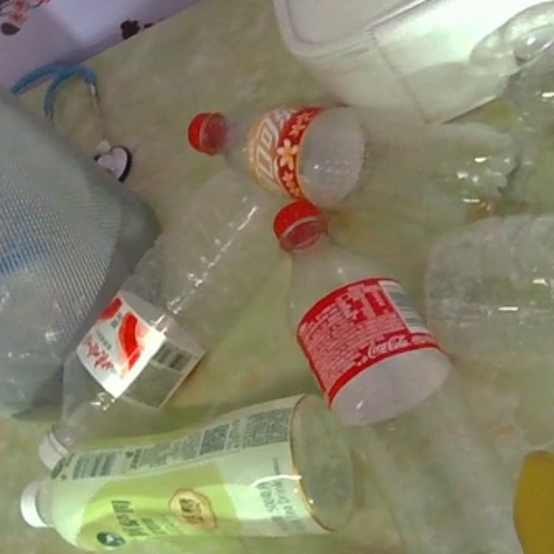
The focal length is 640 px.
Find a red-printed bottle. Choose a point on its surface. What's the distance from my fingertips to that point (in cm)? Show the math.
Where the fingertips would meet: at (204, 491), depth ≈ 9.3 cm
Red-printed bottle: at (304, 149), depth ≈ 37.9 cm
Ahead = object depth − fingertip depth = 37.9 − 9.3 = 28.6 cm
Right of the fingertips ≈ 6.4 cm
Down from the fingertips ≈ -9.0 cm
Distance = √(ahead² + right² + down²) = √(28.6² + 6.4² + (-9.0)²) = 30.7 cm
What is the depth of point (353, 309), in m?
0.31
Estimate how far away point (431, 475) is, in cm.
28.4
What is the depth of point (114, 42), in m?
0.74
